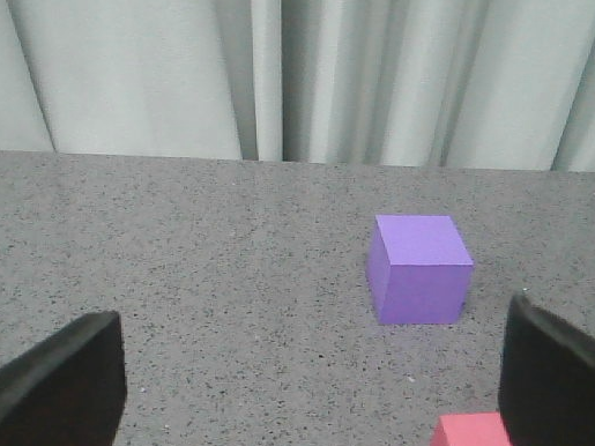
Operator: Pixel 8,320 vs pixel 193,62, which is nearer the lens?
Robot: pixel 8,320
Operator: is pixel 255,187 further away than 100 centimetres from cam
Robot: no
Operator: Which has more distance from the camera: pixel 170,228 or pixel 327,380?
Robot: pixel 170,228
Operator: Looking at this photo, is pixel 326,399 or pixel 456,104 farther from where the picture was taken?
Robot: pixel 456,104
Operator: I want to know how far pixel 170,228 is from pixel 327,380.
Robot: around 21.1 centimetres
